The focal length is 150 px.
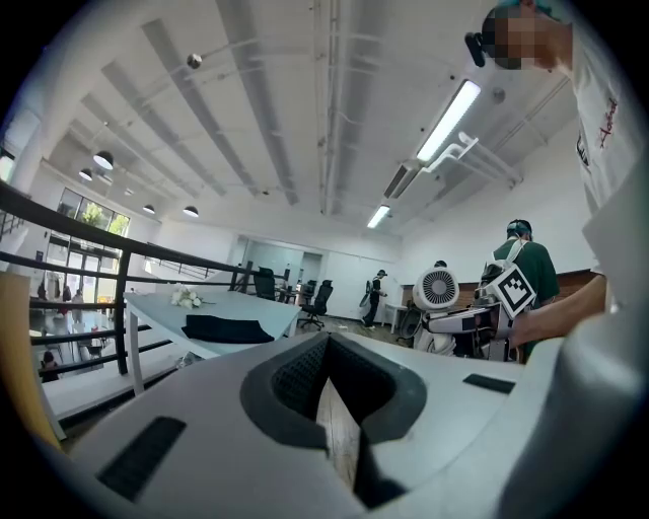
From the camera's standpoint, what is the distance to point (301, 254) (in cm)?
626.9

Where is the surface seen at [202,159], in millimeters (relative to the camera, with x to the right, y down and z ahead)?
(-3642, -2849, 3307)

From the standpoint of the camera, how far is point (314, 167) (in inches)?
132.92

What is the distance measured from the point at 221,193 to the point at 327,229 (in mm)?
4340

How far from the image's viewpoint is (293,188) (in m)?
4.406

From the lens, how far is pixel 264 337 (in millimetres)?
590

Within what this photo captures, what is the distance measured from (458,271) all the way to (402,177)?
210.3cm

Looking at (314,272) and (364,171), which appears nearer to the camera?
(364,171)

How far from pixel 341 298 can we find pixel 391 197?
11.204 feet

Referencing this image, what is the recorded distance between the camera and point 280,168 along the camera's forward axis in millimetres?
3574

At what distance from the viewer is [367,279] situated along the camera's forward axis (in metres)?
4.993

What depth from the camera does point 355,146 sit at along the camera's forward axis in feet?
7.975

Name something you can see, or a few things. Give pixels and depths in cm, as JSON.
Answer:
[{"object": "bag", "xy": [224, 327], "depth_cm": 55.9}]

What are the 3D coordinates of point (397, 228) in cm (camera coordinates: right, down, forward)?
(235.1, -93.7, 481.4)

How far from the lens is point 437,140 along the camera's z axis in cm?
132.8

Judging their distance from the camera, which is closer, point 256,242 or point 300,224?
point 300,224

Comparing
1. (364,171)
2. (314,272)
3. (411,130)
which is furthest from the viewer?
(314,272)

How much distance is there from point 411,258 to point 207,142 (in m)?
6.511
